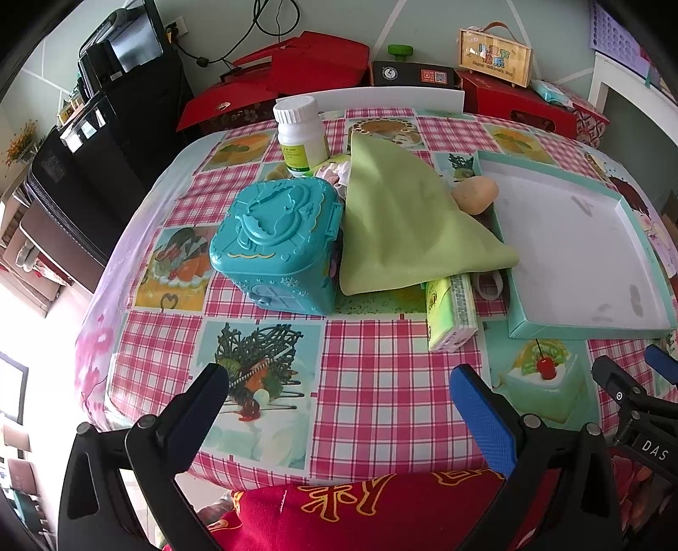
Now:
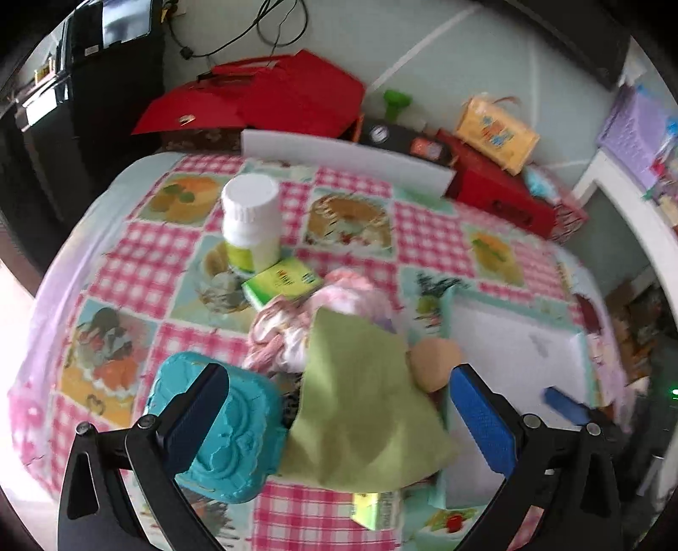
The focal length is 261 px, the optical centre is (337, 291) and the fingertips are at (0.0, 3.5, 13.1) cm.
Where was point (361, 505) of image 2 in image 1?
[434, 311]
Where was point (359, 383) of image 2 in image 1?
[398, 174]
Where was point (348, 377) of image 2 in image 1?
[387, 166]
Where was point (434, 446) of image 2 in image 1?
[491, 242]
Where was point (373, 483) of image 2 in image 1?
[436, 265]
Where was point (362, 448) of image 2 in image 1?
[417, 232]
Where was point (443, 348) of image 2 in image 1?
[478, 180]
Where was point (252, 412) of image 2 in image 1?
[312, 191]
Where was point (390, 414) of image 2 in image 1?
[436, 209]
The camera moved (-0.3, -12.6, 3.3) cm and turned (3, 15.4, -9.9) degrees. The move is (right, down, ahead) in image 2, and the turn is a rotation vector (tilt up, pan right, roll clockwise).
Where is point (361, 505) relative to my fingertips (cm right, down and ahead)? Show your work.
Same point in image 1: (434, 311)
Lens distortion: too large to triangulate
Estimated depth ≈ 14.5 cm
Right of the camera ≈ 1.8 cm
Down from the camera ≈ 15.8 cm
From the fingertips = (right, down, depth) - fingertips = (1.8, 15.8, 14.5) - (0.0, 3.5, 13.1) = (1.8, 12.3, 1.4) cm
Would the fingertips close on that exact spot? no
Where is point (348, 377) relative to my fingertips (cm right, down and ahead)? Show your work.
Same point in image 1: (387, 166)
Lens distortion: too large to triangulate
Estimated depth ≈ 14.4 cm
Right of the camera ≈ 0.6 cm
Down from the camera ≈ 4.9 cm
From the fingertips = (right, down, depth) - fingertips = (0.6, 4.9, 14.4) - (0.0, 3.5, 13.1) = (0.6, 1.4, 1.3) cm
Would the fingertips close on that exact spot? maybe
